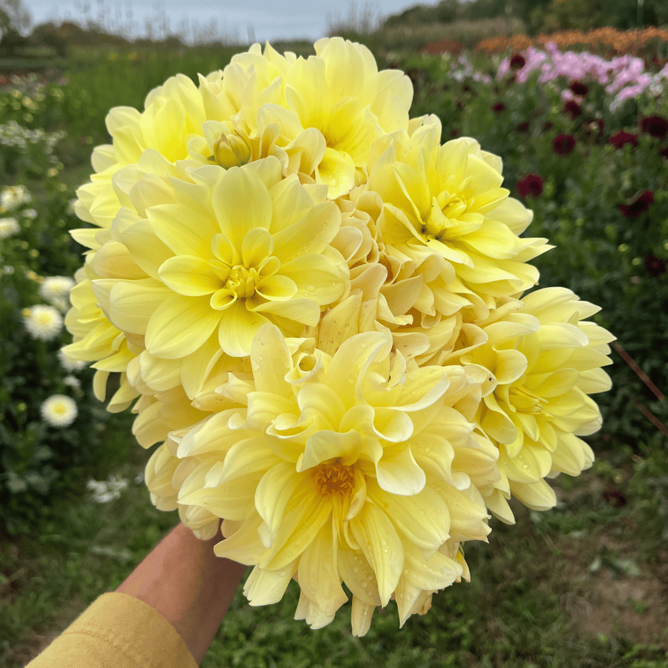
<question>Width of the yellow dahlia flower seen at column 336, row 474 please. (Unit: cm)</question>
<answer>14.9</answer>
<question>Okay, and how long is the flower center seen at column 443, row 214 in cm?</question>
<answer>2.4</answer>
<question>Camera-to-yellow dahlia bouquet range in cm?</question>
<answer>35.6</answer>
